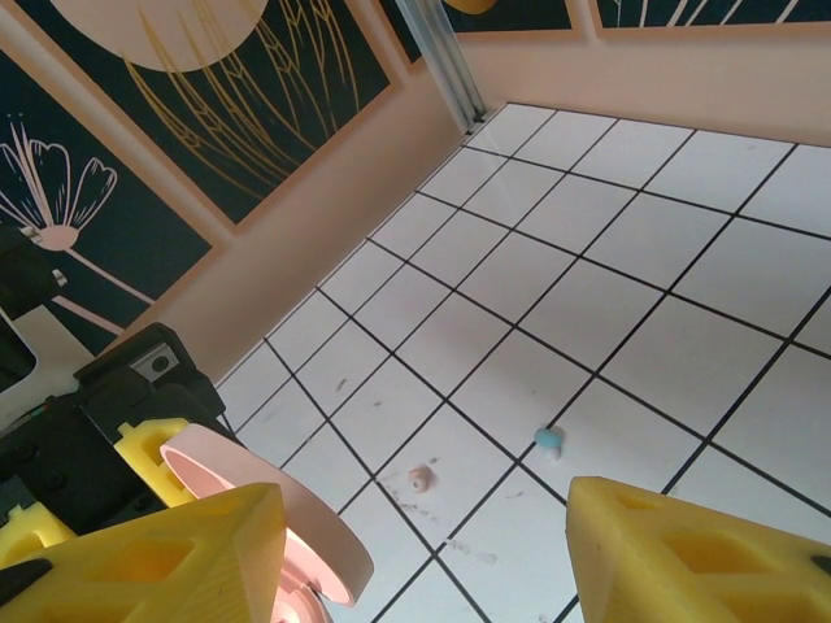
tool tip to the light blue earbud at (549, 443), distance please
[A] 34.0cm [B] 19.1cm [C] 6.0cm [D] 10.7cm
A
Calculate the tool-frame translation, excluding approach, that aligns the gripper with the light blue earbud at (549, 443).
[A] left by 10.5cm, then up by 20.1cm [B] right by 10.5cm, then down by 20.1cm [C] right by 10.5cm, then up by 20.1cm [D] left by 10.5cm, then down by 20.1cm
B
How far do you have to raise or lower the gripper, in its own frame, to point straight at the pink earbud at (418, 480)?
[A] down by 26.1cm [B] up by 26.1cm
A
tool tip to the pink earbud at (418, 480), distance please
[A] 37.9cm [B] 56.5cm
A
